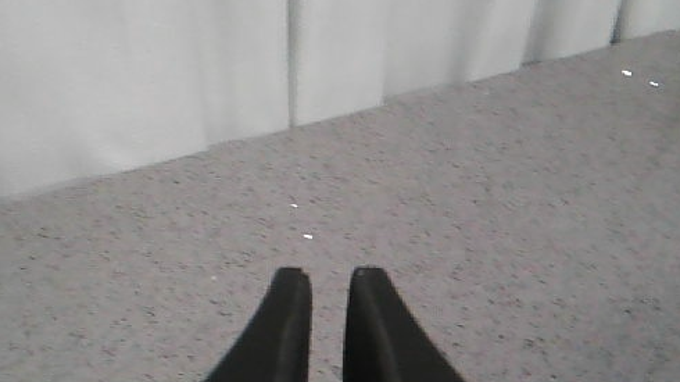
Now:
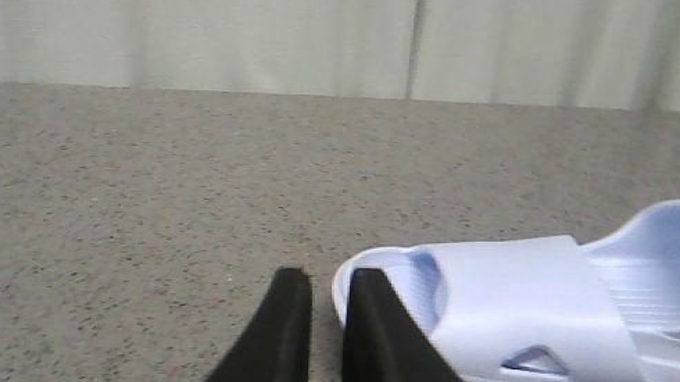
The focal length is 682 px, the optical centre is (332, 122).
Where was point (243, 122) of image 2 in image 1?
[105, 243]
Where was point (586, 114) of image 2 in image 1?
[482, 91]
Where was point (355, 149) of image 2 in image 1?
[254, 249]
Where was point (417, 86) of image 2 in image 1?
[301, 110]
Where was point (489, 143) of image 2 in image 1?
[397, 182]
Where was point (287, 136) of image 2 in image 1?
[168, 253]
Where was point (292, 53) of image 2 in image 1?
[144, 115]
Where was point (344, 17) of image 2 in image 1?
[202, 60]
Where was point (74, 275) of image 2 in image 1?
out of view
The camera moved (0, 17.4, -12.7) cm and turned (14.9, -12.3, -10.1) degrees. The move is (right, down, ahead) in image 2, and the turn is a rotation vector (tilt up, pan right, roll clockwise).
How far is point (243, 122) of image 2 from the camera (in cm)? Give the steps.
Same point in image 1: (105, 243)
Lens distortion: small
Corrected for the turn = (105, 243) rotated by (-14.9, 12.3, 10.1) degrees = (215, 396)
Parallax in y = 396 - 122 = 274 px
Pixels from centre = 396 - 122 = 274 px
Depth = (focal length × move down - pixels from centre × move ahead) / parallax = (682 × 17.4 - 274 × (-12.7)) / 274 = (11866.8 - (-3479.8)) / 274 = 15346.6 / 274 = 56.0 cm
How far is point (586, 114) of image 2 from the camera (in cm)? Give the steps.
Same point in image 1: (482, 91)
Lens distortion: small
Corrected for the turn = (482, 91) rotated by (-14.9, 12.3, 10.1) degrees = (640, 319)
Parallax in y = 319 - 114 = 205 px
Pixels from centre = 319 - 122 = 197 px
Depth = (focal length × move down - pixels from centre × move ahead) / parallax = (682 × 17.4 - 197 × (-12.7)) / 205 = (11866.8 - (-2501.9)) / 205 = 14368.7 / 205 = 70.1 cm
